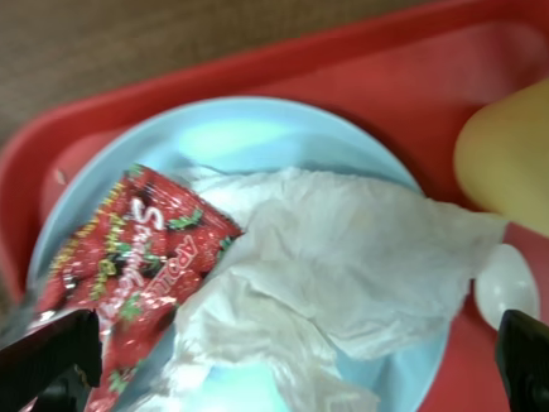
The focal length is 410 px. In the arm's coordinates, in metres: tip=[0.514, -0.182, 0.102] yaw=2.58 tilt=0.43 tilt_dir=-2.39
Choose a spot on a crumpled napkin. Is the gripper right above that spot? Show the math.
Crumpled napkin: pixel (338, 273)
Spot straight below the gripper: (276, 252)
Gap right in the picture: about 0.027 m
Gap up in the picture: about -0.009 m
Picture right, in the arm's axes = (cos(yaw), sin(yaw)) = (cos(2.58), sin(2.58)) = (-0.846, 0.533)
Picture up, in the arm's axes = (-sin(yaw), cos(yaw)) = (-0.533, -0.846)
Move = gap right * picture right + gap up * picture up = 0.027 * (-0.846, 0.533) + (-0.009) * (-0.533, -0.846) = (-0.018, 0.022) m
Goal = tip + move = (0.514, -0.182) + (-0.018, 0.022) = (0.496, -0.160) m
Distance to move = sqrt((-0.018)^2 + 0.022^2) = 0.028 m
Lined up (within 0.02 m)? 0.028 >= 0.02, so no
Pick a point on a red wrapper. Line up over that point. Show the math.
Red wrapper: pixel (130, 267)
Spot straight below the gripper: (276, 252)
Gap right in the picture: about -0.063 m
Gap up in the picture: about -0.005 m
Picture right, in the arm's axes = (cos(yaw), sin(yaw)) = (cos(2.58), sin(2.58)) = (-0.846, 0.533)
Picture up, in the arm's axes = (-sin(yaw), cos(yaw)) = (-0.533, -0.846)
Move = gap right * picture right + gap up * picture up = -0.063 * (-0.846, 0.533) + (-0.005) * (-0.533, -0.846) = (0.056, -0.029) m
Goal = tip + move = (0.514, -0.182) + (0.056, -0.029) = (0.570, -0.211) m
Distance to move = sqrt(0.056^2 + (-0.029)^2) = 0.063 m
Lined up before moving (within 0.02 m)? 0.063 >= 0.02, so no
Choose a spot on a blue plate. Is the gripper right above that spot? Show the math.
Blue plate: pixel (225, 134)
Spot straight below the gripper: (276, 252)
Gap right in the picture: about -0.024 m
Gap up in the picture: about 0.053 m
Picture right, in the arm's axes = (cos(yaw), sin(yaw)) = (cos(2.58), sin(2.58)) = (-0.846, 0.533)
Picture up, in the arm's axes = (-sin(yaw), cos(yaw)) = (-0.533, -0.846)
Move = gap right * picture right + gap up * picture up = -0.024 * (-0.846, 0.533) + 0.053 * (-0.533, -0.846) = (-0.008, -0.058) m
Goal = tip + move = (0.514, -0.182) + (-0.008, -0.058) = (0.506, -0.240) m
Distance to move = sqrt((-0.008)^2 + (-0.058)^2) = 0.059 m
Lined up (within 0.02 m)? 0.059 >= 0.02, so no
